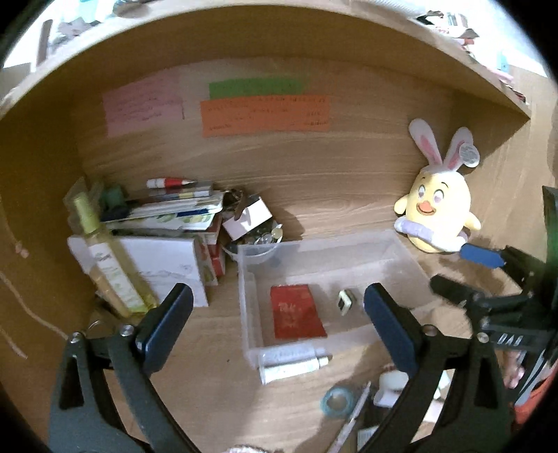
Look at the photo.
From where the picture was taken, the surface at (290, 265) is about 34 cm away.
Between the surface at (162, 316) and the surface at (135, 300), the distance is 24 cm.
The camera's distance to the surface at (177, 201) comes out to 29 cm.
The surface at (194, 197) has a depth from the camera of 31 cm.
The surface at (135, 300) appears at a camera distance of 25 cm.
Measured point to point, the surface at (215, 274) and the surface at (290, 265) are 12 cm apart.
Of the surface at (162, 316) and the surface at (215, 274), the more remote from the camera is the surface at (215, 274).
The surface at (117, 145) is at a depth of 27 cm.
